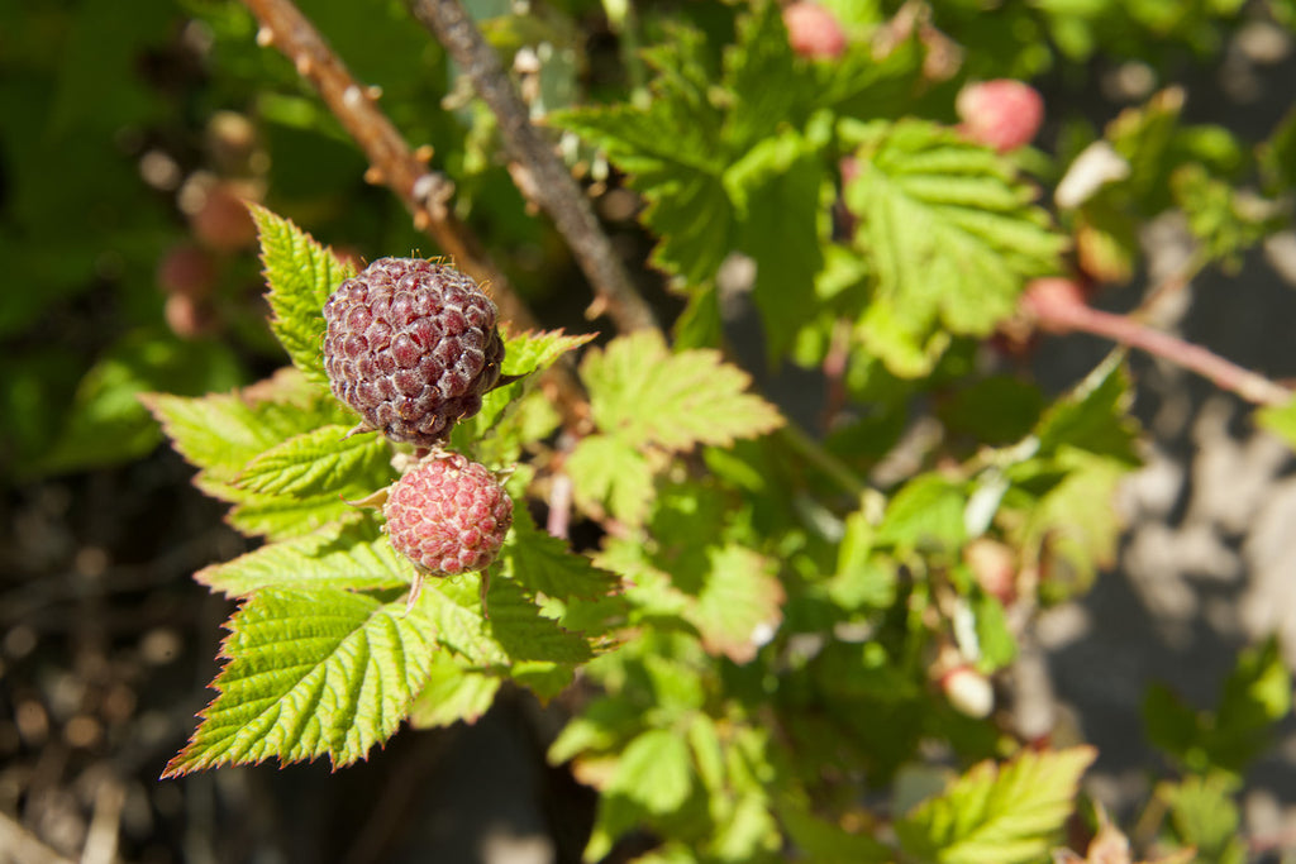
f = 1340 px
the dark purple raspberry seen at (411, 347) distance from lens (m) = 0.094
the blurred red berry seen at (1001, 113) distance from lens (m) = 0.164
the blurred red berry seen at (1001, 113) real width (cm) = 1.1
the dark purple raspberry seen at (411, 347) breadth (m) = 0.013
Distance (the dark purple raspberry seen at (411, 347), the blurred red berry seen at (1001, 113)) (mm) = 98
